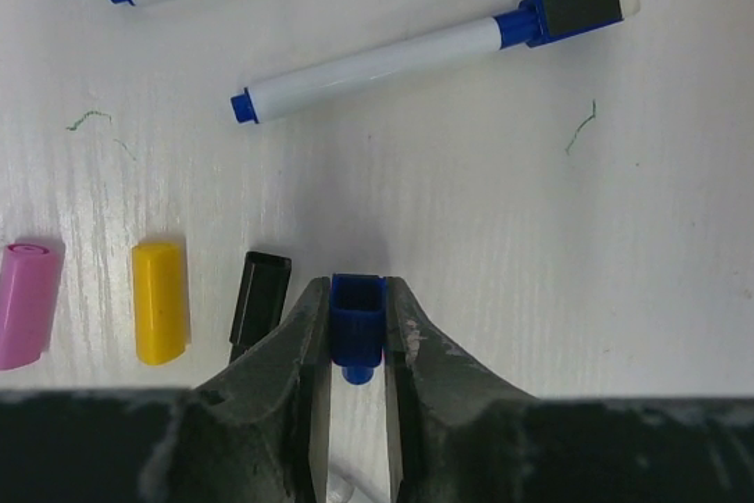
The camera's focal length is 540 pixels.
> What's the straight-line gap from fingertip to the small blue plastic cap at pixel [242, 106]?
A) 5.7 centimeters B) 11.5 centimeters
A) 5.7 centimeters
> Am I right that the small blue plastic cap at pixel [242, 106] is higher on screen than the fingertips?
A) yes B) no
A) yes
